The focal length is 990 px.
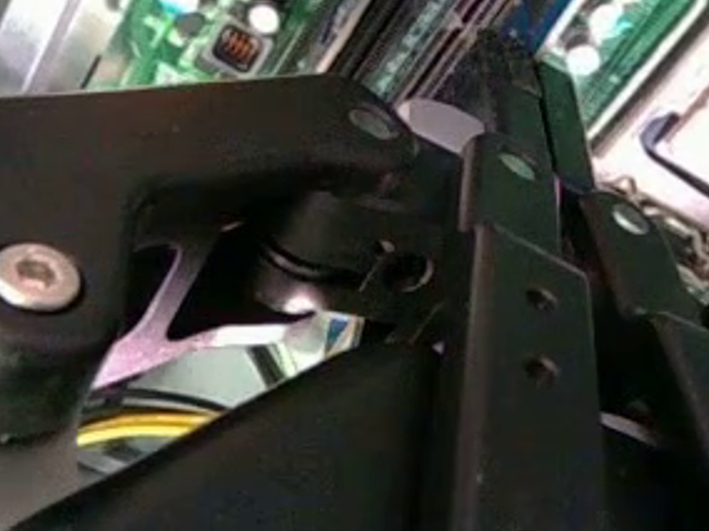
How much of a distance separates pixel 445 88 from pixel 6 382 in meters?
0.133

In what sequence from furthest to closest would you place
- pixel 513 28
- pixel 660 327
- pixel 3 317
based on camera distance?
pixel 513 28 → pixel 660 327 → pixel 3 317

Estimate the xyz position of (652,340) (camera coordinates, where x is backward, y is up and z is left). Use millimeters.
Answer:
(-102, -8, -31)

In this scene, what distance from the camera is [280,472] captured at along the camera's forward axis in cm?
7.5

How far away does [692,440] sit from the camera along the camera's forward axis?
0.089 metres

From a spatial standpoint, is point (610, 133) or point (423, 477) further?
point (610, 133)

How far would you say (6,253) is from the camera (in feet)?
0.258

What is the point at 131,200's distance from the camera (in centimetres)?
9.0

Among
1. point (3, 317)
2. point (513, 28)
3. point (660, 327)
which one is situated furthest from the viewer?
point (513, 28)

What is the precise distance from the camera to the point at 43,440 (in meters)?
0.080

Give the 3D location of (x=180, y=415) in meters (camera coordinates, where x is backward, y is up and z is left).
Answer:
(-0.220, -0.032, 0.037)

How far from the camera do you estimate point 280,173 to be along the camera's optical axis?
106mm

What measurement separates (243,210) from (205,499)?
1.70 inches

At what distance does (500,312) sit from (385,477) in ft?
0.067

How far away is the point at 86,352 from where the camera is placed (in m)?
0.076

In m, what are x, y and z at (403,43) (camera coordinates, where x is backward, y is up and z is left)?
(-0.187, 0.043, -0.009)

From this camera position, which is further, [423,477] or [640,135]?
[640,135]

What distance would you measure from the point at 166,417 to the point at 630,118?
116 millimetres

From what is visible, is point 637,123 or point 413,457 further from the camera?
point 637,123

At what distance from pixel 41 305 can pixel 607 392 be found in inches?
2.36

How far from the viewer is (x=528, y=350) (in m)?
0.088

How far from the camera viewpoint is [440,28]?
0.604 feet
